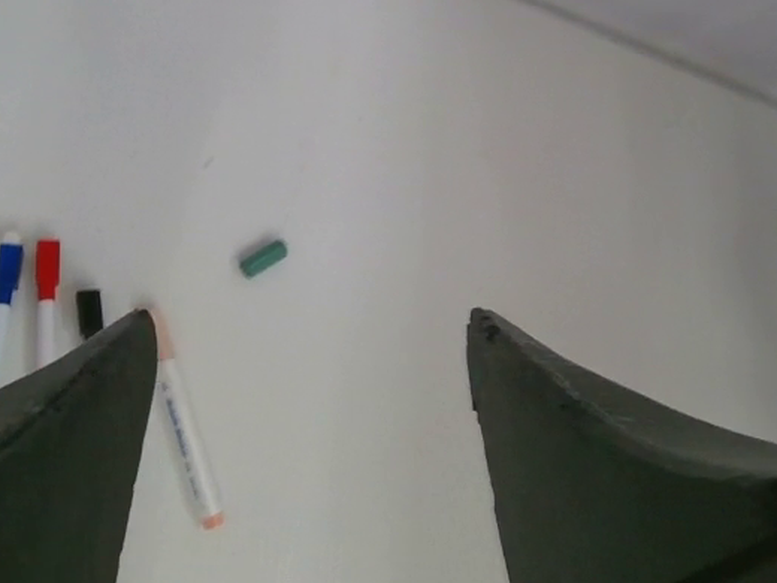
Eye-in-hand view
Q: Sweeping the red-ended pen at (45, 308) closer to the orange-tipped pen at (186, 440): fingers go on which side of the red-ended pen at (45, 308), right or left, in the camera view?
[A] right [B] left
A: B
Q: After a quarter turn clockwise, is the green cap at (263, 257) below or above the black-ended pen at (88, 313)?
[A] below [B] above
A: A
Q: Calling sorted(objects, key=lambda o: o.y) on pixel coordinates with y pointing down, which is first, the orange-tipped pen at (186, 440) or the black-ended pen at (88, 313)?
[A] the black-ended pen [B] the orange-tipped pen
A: A
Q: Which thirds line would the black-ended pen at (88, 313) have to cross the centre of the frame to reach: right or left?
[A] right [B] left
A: A
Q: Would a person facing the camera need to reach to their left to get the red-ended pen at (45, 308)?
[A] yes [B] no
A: B
